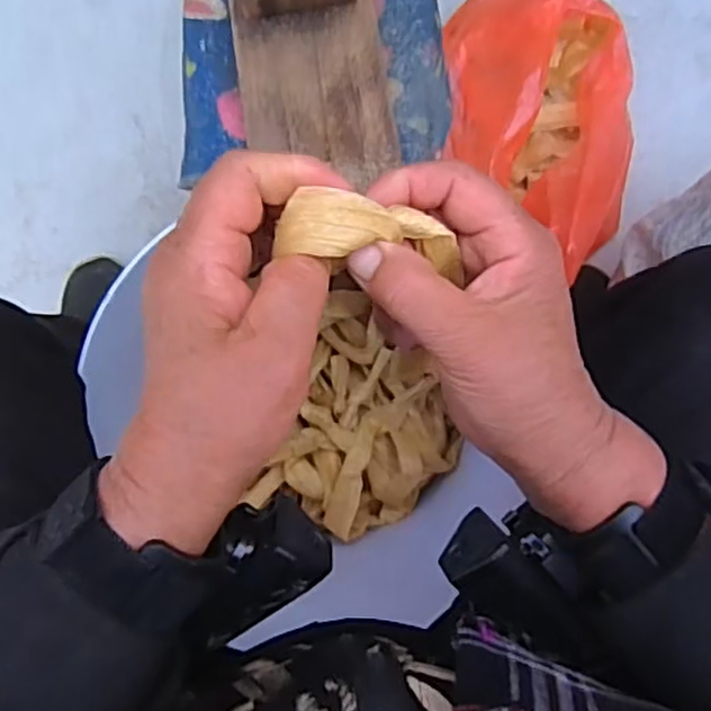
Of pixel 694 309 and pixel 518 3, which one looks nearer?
pixel 694 309

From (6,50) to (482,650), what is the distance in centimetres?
82.0

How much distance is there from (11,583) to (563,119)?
0.716 metres

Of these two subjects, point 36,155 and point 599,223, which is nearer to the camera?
point 599,223

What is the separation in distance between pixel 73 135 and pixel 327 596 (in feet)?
1.843

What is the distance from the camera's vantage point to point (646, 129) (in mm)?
824

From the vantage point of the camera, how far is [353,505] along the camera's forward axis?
25.19 inches

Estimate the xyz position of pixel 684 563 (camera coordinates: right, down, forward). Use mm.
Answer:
(119, 74, 275)

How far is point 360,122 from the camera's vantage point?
1.232 ft

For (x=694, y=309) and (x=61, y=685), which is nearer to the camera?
(x=61, y=685)

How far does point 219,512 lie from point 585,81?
0.670 metres

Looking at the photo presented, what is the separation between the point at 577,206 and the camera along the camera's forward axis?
683 millimetres

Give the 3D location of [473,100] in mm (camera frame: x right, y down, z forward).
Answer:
(119, -260, 739)

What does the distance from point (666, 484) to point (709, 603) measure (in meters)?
0.044

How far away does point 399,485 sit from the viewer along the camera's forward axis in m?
0.657

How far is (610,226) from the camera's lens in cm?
78.0

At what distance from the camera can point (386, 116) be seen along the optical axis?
37.6 centimetres

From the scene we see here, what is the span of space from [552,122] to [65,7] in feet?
1.821

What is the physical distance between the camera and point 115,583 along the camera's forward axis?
0.239 metres

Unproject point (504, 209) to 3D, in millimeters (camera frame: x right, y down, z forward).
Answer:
(54, -54, 268)

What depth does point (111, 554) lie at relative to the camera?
239mm

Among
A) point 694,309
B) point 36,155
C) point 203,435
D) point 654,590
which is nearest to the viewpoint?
point 203,435

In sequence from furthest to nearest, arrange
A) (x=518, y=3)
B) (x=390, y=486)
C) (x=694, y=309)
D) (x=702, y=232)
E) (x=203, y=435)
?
(x=518, y=3) → (x=390, y=486) → (x=702, y=232) → (x=694, y=309) → (x=203, y=435)
